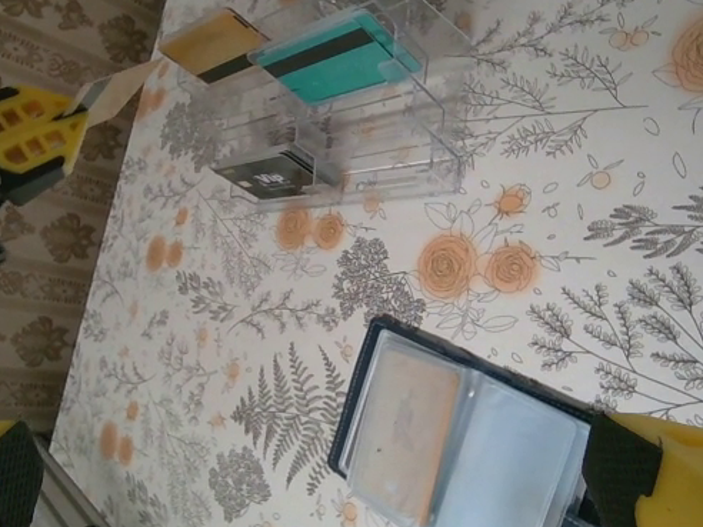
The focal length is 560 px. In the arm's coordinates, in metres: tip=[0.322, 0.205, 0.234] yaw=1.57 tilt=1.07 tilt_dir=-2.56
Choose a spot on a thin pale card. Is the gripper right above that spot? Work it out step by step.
Thin pale card: pixel (125, 86)
Going straight down, the gripper lands at: (677, 444)
Offset right in the image ≈ -0.207 m
Offset up in the image ≈ 0.212 m
Image right, in the arm's axes = (cos(yaw), sin(yaw)) = (cos(1.57), sin(1.57)) = (0.001, 1.000)
Image up, in the arm's axes = (-sin(yaw), cos(yaw)) = (-1.000, 0.001)
Move = offset right × image right + offset up × image up = -0.207 × (0.001, 1.000) + 0.212 × (-1.000, 0.001) = (-0.212, -0.207) m
New position = tip + move = (0.322, 0.205) + (-0.212, -0.207) = (0.110, -0.002) m
Length of the move = √((-0.212)² + (-0.207)²) = 0.296 m
Lined up (within 0.02 m)? 0.296 ≥ 0.02, so no
